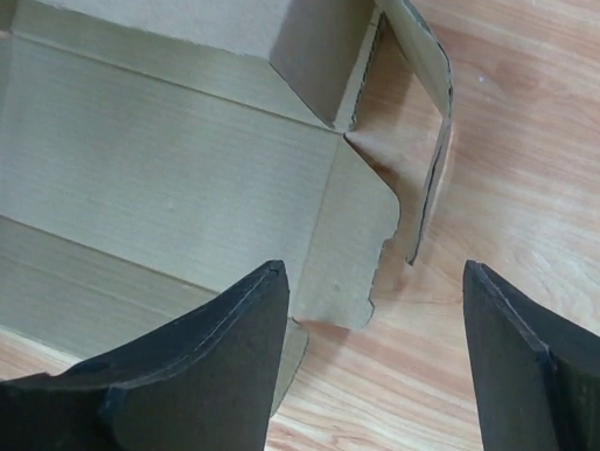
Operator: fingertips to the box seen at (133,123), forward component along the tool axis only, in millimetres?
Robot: 106mm
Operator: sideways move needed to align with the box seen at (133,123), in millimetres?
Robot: 110mm left
